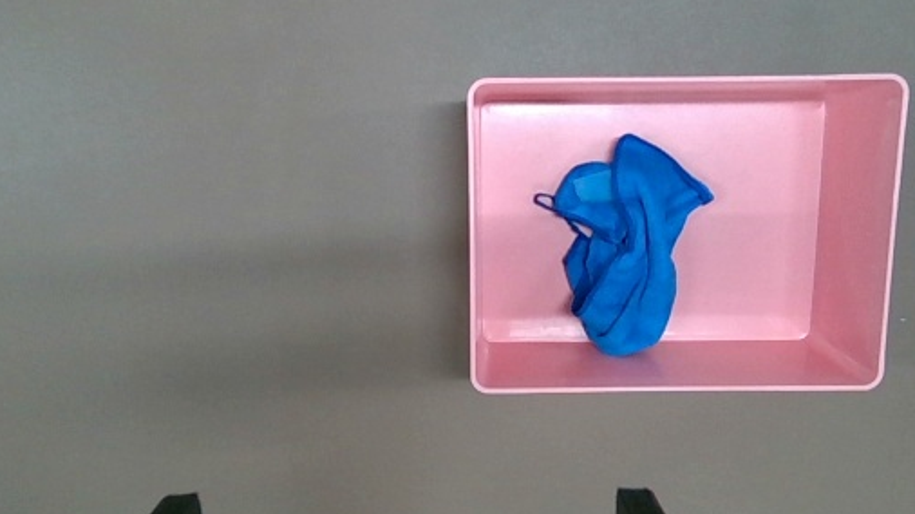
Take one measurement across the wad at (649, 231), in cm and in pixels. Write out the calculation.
True size ≈ 14.5 cm
Edges: (570, 286), (709, 191)
Apparent size = sqrt((709 - 570)^2 + (286 - 191)^2) = 168 px
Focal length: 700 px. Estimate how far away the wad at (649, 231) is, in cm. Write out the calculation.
Depth = focal length * true size / apparent size = 700 * 14.5 / 168 = 60.4 cm
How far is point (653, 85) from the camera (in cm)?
53.4
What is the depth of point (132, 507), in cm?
68.5
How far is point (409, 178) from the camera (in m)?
0.62
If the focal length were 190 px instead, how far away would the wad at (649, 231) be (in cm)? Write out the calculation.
Depth = focal length * true size / apparent size = 190 * 14.5 / 168 = 16.4 cm
